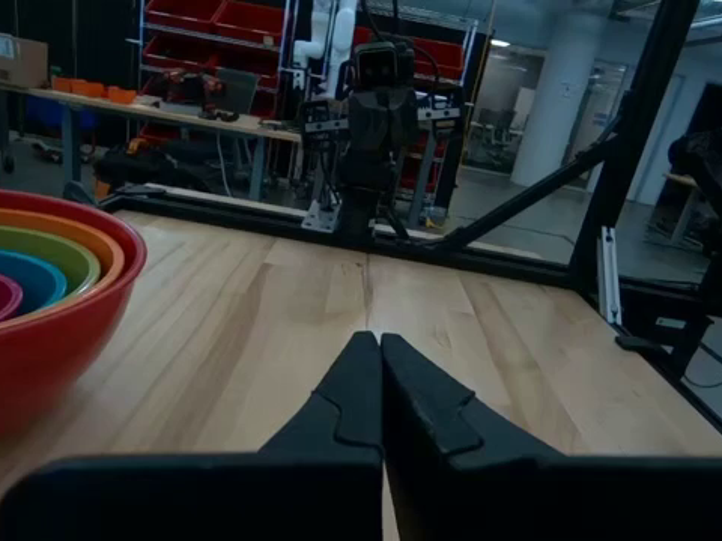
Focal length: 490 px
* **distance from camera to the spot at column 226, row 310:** 511 mm
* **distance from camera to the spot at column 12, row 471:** 276 mm
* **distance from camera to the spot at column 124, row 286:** 289 mm
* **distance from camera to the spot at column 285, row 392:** 399 mm
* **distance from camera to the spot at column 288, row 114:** 3573 mm
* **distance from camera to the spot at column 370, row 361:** 89 mm
